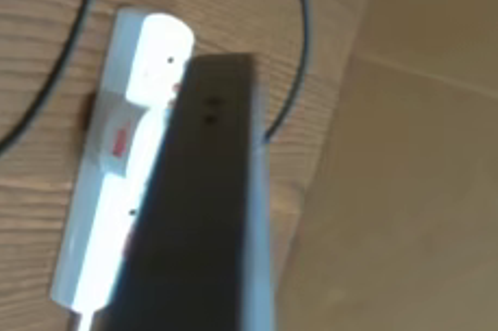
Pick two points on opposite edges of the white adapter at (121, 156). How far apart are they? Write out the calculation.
Real span ≈ 21.0 cm
Opposite edges: (81, 314), (159, 13)
Span in pixels = √((159 − 81)² + (314 − 13)²) = 311 px
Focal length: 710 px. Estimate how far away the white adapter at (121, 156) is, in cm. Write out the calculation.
Depth = focal length × real span / span in pixels = 710 × 21.0 / 311 = 47.9 cm
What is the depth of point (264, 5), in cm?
61.1
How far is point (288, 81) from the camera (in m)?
0.70
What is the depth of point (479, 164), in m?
0.76
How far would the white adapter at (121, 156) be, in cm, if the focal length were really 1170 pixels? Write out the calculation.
Depth = focal length × real span / span in pixels = 1170 × 21.0 / 311 = 79.0 cm
